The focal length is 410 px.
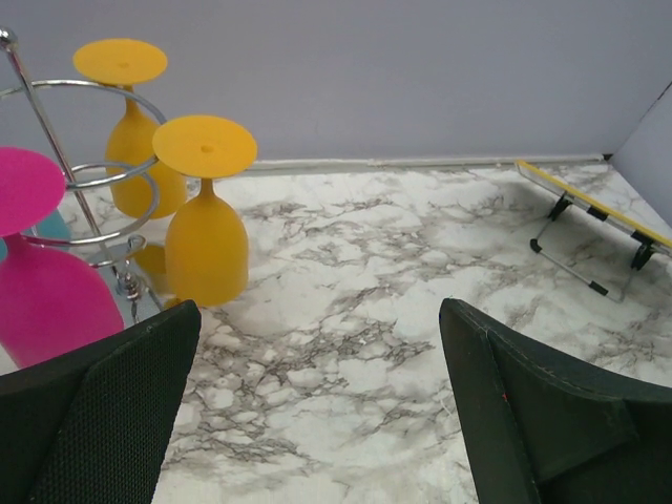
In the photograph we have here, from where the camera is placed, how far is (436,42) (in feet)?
1.940

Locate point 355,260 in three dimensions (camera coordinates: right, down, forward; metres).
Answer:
(0.022, 0.005, 0.576)

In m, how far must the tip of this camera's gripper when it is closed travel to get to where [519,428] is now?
0.079

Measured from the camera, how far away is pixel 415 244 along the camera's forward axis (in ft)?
2.017

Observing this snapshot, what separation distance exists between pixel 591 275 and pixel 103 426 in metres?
0.708

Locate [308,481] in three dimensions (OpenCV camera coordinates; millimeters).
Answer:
(-31, 216, 396)

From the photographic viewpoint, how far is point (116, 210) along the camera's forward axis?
560 millimetres

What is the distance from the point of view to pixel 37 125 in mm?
547

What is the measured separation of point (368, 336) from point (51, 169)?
0.366 m

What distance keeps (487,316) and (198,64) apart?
1.787 feet

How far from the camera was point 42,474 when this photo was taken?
70 millimetres

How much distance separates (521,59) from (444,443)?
58.2 centimetres

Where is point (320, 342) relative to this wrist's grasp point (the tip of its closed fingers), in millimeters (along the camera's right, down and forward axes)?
(-15, 83, 340)

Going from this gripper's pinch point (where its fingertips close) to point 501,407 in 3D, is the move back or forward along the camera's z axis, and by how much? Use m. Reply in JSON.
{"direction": "back", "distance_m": 0.052}

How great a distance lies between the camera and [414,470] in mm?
417

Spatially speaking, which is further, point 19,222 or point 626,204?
point 626,204

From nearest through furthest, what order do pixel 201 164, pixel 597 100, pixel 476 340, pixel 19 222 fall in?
pixel 476 340 < pixel 19 222 < pixel 201 164 < pixel 597 100

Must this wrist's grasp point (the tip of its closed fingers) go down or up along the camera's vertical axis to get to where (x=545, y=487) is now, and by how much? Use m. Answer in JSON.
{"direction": "down", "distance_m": 0.026}

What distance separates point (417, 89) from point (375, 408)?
0.480m

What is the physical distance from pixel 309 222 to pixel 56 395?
0.540 meters

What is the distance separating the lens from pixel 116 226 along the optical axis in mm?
543

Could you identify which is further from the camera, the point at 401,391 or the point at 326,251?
the point at 326,251

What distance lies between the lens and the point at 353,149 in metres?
0.712

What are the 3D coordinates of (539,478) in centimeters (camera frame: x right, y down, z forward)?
(3.9, 4.3, 7.9)

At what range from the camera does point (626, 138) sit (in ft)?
2.832

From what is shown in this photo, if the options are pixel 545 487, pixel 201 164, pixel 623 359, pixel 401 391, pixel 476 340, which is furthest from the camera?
pixel 623 359

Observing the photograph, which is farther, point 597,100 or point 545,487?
point 597,100
